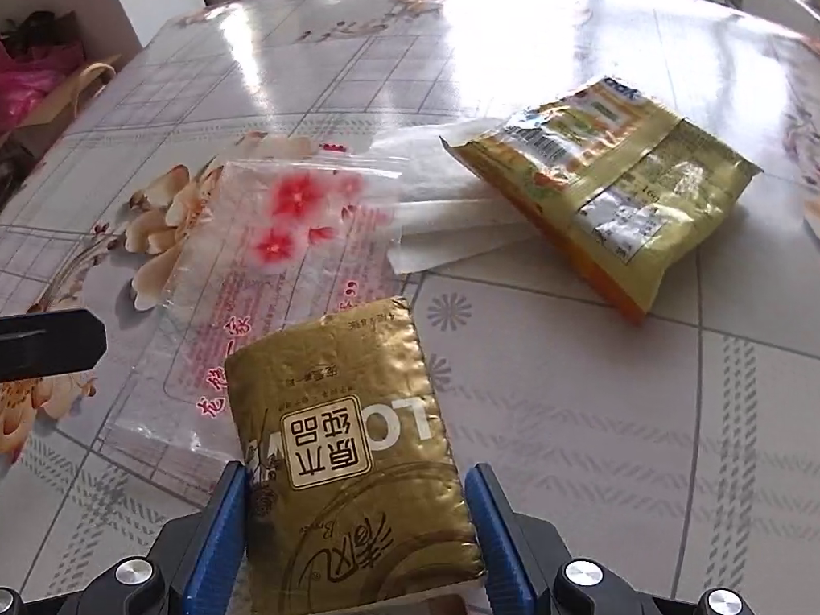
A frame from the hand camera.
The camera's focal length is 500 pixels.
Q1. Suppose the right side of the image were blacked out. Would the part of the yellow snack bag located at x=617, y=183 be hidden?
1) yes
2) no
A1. 1) yes

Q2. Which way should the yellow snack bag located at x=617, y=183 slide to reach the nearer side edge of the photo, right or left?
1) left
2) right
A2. 2) right

